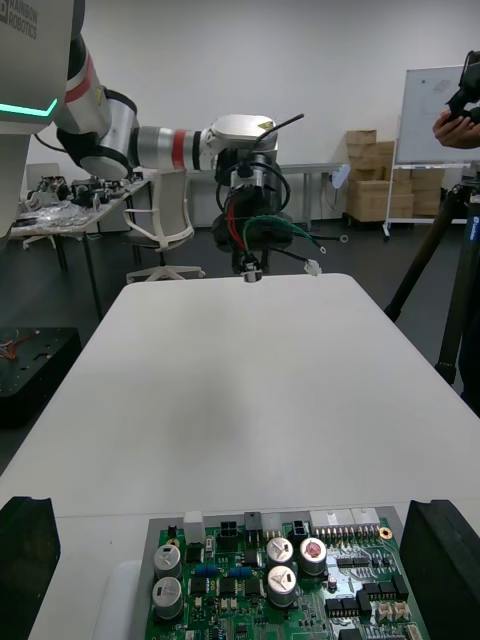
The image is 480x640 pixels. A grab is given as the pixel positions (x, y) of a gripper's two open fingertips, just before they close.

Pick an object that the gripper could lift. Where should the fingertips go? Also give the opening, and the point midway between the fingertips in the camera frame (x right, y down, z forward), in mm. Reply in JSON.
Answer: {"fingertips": [[184, 555], [203, 510]], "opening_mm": 37, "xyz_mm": [-29, 154, 286]}

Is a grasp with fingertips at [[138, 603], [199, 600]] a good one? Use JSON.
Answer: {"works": true}

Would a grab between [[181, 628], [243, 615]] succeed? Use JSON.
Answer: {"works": false, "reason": "misses"}

